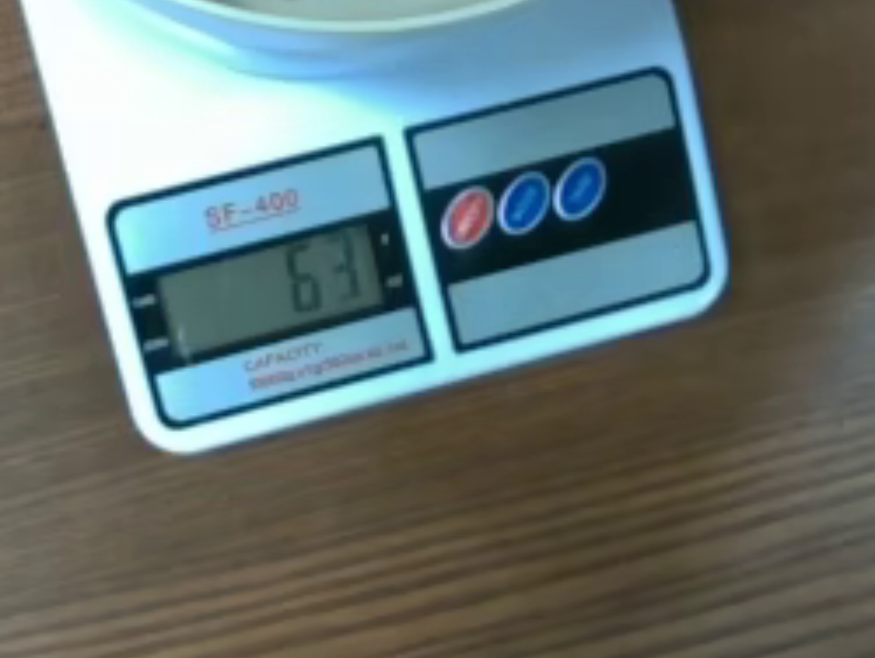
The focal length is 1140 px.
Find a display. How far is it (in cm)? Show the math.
Position in the image: (295, 285)
Endpoints: (170, 319), (376, 263)
Size in the image = sqrt((376 - 170)^2 + (319 - 263)^2) = 213 px
Actual size: about 5.1 cm
Depth = focal length * actual size / size in the image = 1140 * 5.1 / 213 = 27.3 cm
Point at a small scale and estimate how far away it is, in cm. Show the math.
Position in the image: (372, 232)
Endpoints: (76, 191), (680, 40)
Size in the image = sqrt((680 - 76)^2 + (191 - 40)^2) = 623 px
Actual size: about 15.0 cm
Depth = focal length * actual size / size in the image = 1140 * 15.0 / 623 = 27.4 cm
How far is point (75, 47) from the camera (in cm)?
26.3
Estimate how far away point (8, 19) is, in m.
0.285
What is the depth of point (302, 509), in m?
0.290
